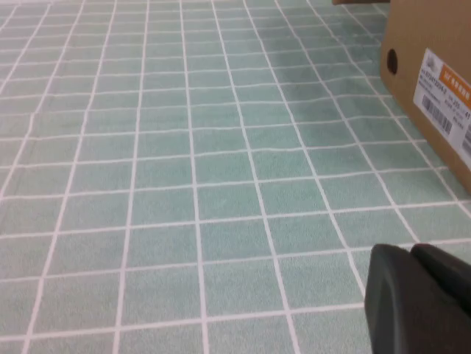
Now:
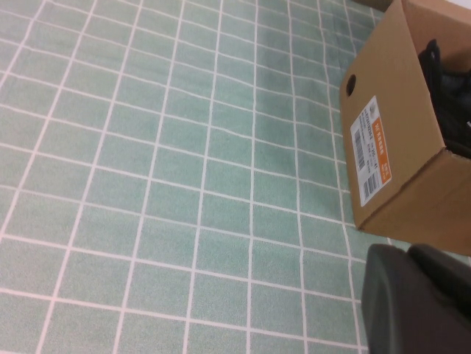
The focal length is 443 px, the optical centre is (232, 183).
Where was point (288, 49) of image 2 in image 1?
[308, 62]
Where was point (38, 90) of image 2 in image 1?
[51, 172]
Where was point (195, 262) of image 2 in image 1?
[286, 301]
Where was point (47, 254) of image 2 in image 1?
[91, 343]
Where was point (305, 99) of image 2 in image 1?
[347, 95]
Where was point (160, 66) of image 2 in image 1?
[177, 114]
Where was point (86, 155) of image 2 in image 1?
[116, 219]
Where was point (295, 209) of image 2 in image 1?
[388, 203]
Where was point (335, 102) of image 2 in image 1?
[381, 90]
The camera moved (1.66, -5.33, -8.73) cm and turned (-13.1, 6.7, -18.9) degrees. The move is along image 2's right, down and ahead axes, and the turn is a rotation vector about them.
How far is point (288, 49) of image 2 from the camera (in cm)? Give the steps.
Match in image 1: (308, 62)
Lens distortion: small
With the camera's turn undone = (308, 62) rotated by (13.1, -6.7, 18.9) degrees = (315, -25)
Parallax in y = -25 - 49 = -74 px
Pixels from centre = -25 - 183 = -208 px
Depth = (focal length * move down - pixels from centre * move ahead) / parallax = (443 * (-5.33) - (-208) * (-8.73)) / (-74) = (-2361.19 - 1815.84) / (-74) = -4177.03 / (-74) = 56.4 cm
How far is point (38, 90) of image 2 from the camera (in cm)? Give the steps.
Match in image 1: (51, 172)
Lens distortion: small
With the camera's turn undone = (51, 172) rotated by (13.1, -6.7, 18.9) degrees = (10, -8)
Parallax in y = -8 - 90 = -98 px
Pixels from centre = -8 - 183 = -191 px
Depth = (focal length * move down - pixels from centre * move ahead) / parallax = (443 * (-5.33) - (-191) * (-8.73)) / (-98) = (-2361.19 - 1667.43) / (-98) = -4028.62 / (-98) = 41.1 cm
